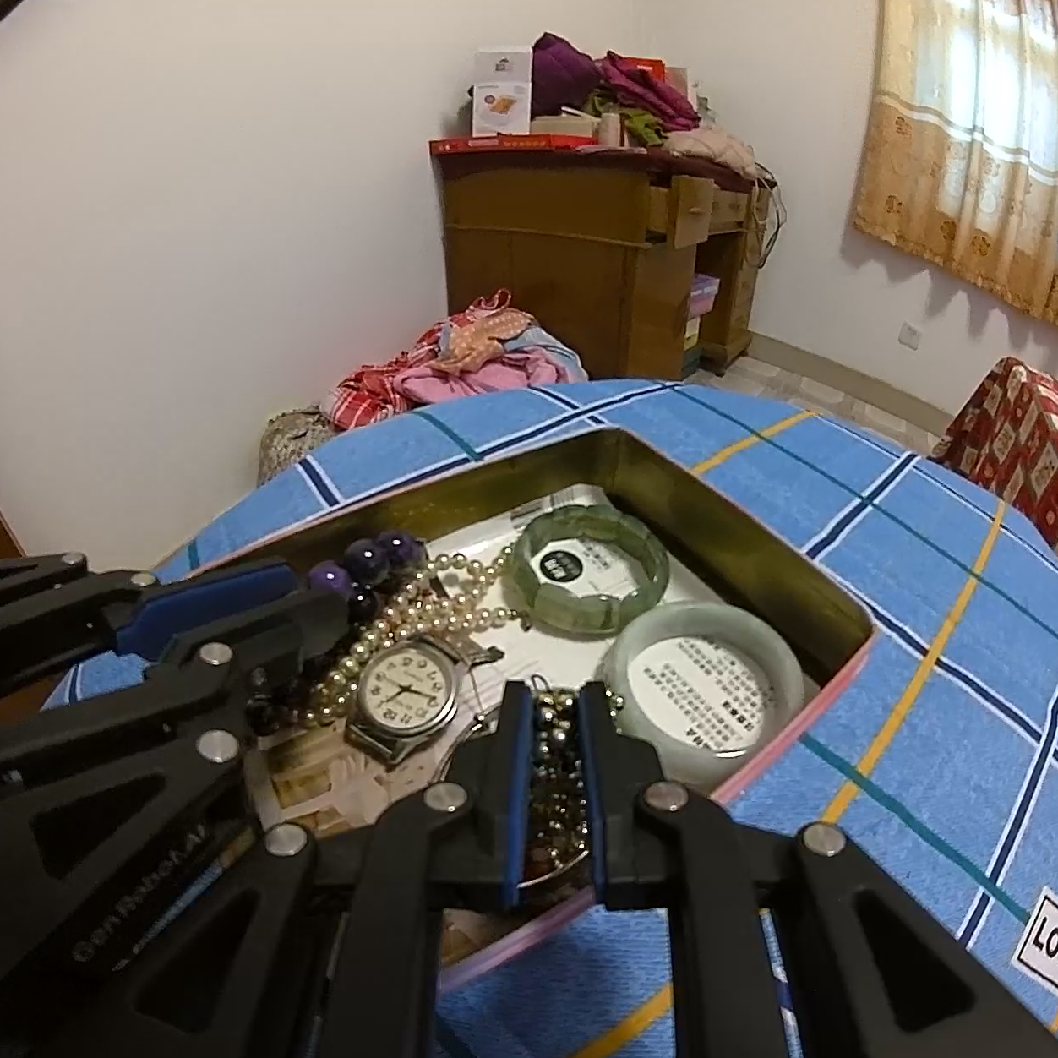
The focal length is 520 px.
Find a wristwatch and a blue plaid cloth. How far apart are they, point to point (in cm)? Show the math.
Wristwatch: at (410, 684), depth ≈ 16.4 cm
Blue plaid cloth: at (973, 711), depth ≈ 16.2 cm
Gap in the image plane ≈ 23.2 cm
Depth gap = 16.4 - 16.2 = 0.2 cm
Straight-line distance = sqrt(gap in the image plane^2 + depth gap^2) = sqrt(23.2^2 + 0.2^2) = 23.2 cm
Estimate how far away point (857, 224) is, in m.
1.338
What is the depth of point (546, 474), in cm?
22.9
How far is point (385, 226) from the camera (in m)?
1.012
